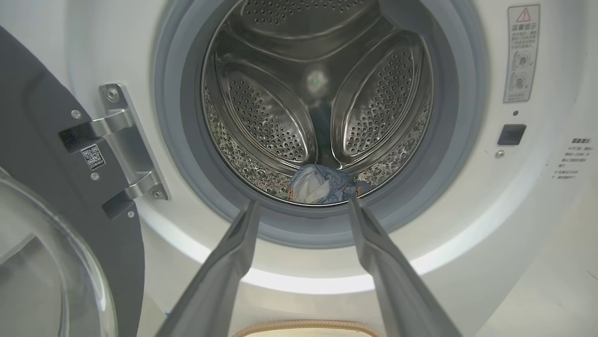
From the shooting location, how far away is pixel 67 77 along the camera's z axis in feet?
0.637

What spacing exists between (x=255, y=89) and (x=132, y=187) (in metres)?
0.364

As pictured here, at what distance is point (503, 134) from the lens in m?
0.225

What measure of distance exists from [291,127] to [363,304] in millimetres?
409

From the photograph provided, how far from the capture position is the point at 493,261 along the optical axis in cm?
29.7

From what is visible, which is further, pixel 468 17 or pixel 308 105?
pixel 308 105

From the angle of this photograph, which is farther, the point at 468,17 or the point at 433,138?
the point at 433,138

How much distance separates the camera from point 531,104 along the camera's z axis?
209 millimetres

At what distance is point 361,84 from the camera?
50.4cm

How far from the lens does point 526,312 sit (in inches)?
21.67

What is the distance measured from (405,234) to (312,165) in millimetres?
276

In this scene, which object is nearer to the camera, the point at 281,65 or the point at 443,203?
the point at 443,203

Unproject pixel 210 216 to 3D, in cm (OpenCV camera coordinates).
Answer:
(-11.9, 4.9, 30.0)

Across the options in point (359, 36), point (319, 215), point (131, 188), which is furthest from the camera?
point (359, 36)

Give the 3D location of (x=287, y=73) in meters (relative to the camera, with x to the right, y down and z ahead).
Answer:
(-0.030, -0.229, 0.495)

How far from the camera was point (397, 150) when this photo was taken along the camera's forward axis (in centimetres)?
52.0

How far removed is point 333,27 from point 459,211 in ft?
1.301

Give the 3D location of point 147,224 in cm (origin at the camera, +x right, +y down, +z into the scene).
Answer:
(-19.6, 5.8, 28.7)

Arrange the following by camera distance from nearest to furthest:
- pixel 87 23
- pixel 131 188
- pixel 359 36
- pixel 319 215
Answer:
pixel 87 23, pixel 131 188, pixel 319 215, pixel 359 36

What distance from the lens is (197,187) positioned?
27.0 centimetres

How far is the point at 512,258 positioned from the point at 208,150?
1.391ft

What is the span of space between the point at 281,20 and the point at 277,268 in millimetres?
456

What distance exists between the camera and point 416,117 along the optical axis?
0.491 metres
